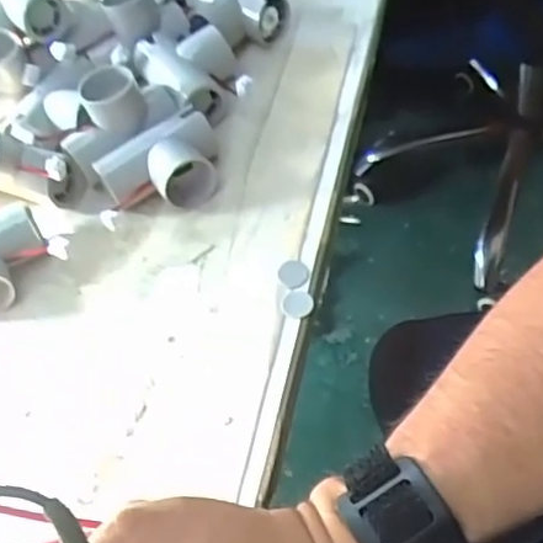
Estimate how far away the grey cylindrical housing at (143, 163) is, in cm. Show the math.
Edge pixels: (107, 191), (212, 128)
Physical size ≈ 7.6 cm
Apparent size = √((212 − 107)² + (191 − 128)²) = 122 px
Focal length ≈ 740 px
Depth = focal length × physical size ÷ apparent size = 740 × 7.6 ÷ 122 = 46.1 cm
